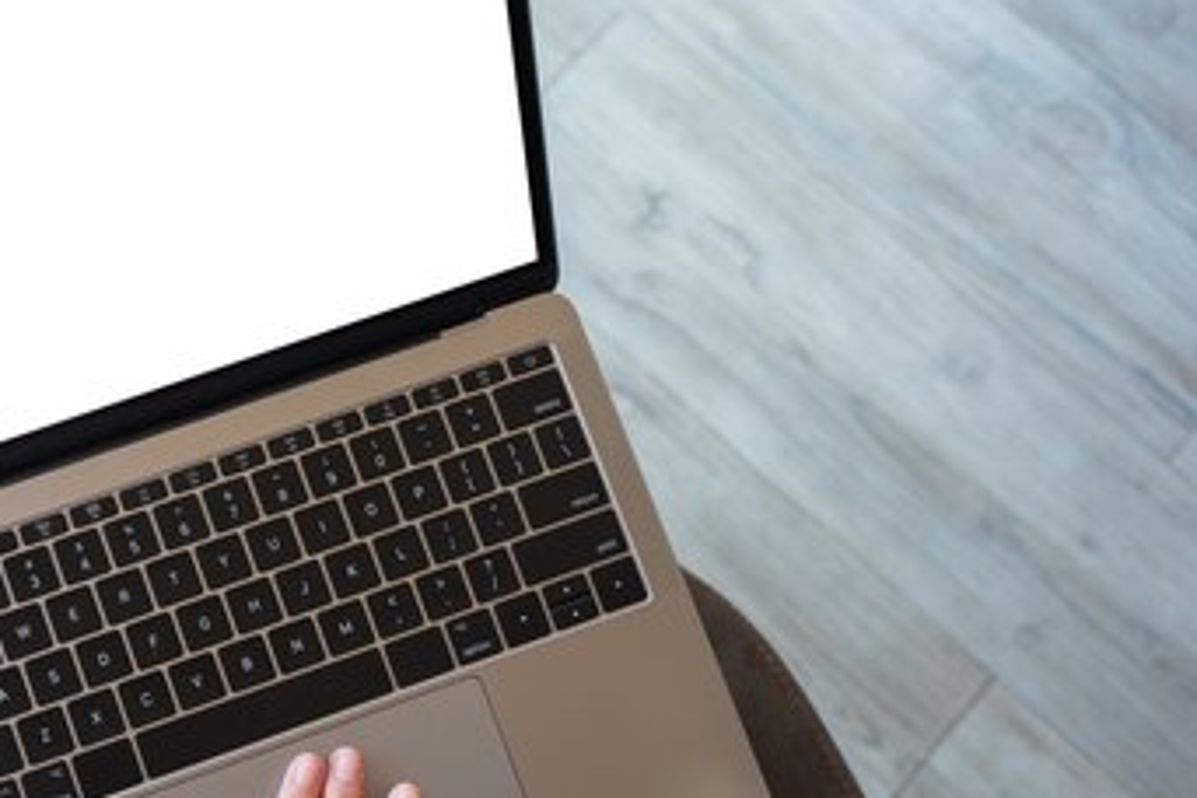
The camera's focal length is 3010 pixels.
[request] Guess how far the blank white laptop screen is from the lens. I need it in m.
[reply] 1.060
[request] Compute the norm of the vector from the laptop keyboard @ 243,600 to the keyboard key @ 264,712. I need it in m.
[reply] 0.042
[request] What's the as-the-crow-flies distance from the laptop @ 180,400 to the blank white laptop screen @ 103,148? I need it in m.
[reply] 0.107
